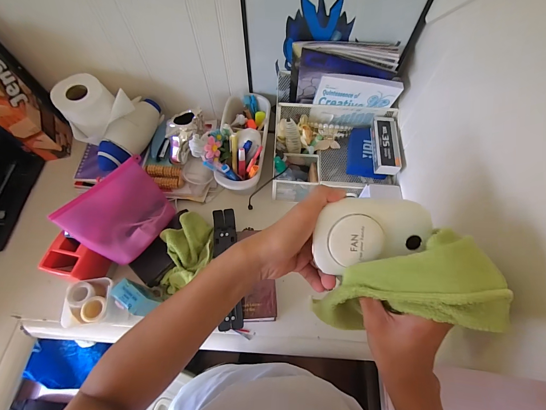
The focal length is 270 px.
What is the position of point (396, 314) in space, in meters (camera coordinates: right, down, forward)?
(0.112, 0.099, 0.245)

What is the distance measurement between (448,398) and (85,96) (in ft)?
3.946

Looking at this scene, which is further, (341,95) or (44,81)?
(44,81)

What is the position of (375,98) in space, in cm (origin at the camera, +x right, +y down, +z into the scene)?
(20.0, -20.8, 52.7)

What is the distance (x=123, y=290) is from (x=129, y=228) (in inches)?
4.56

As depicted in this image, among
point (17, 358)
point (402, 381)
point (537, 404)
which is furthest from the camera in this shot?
point (537, 404)

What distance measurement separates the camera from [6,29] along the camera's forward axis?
54.7cm

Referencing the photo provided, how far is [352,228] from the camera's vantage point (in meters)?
0.262

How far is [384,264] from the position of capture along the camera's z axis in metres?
0.241

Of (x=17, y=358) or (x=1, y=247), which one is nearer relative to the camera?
(x=17, y=358)

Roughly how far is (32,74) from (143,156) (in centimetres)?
31.1

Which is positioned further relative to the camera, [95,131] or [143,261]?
[95,131]

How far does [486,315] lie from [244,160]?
476 mm

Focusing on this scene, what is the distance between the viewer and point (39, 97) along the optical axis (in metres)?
0.631

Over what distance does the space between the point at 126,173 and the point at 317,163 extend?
0.403m

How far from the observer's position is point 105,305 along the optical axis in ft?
1.497

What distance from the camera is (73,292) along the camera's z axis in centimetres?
46.4

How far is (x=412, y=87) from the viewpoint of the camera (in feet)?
1.655

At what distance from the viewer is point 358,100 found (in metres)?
0.534

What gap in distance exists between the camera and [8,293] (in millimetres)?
579

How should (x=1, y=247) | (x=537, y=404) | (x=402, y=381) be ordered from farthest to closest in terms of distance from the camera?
(x=537, y=404) → (x=1, y=247) → (x=402, y=381)

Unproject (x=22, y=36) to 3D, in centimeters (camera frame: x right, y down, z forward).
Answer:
(-52.6, -35.3, 56.8)

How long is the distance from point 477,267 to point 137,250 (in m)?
0.519
